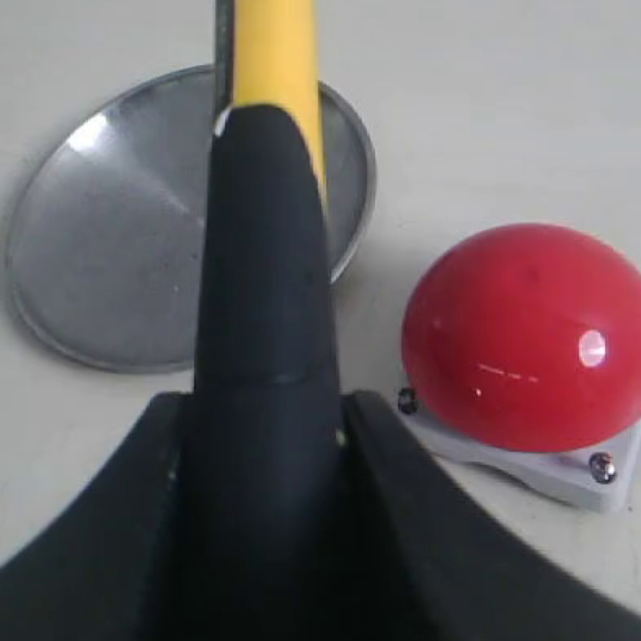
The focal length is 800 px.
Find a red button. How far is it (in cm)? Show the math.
Location: (535, 338)
Endpoints: (502, 448), (575, 231)
Apparent size = sqrt((575 - 502)^2 + (448 - 231)^2) = 229 px
Physical size: about 8.0 cm
Depth = focal length * physical size / apparent size = 800 * 8.0 / 229 = 27.9 cm
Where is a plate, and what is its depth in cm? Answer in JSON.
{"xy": [123, 240], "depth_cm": 43.2}
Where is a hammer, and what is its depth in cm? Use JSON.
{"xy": [265, 191], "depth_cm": 10.8}
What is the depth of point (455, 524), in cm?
8.0
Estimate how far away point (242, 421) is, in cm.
9.4
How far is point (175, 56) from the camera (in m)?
0.53
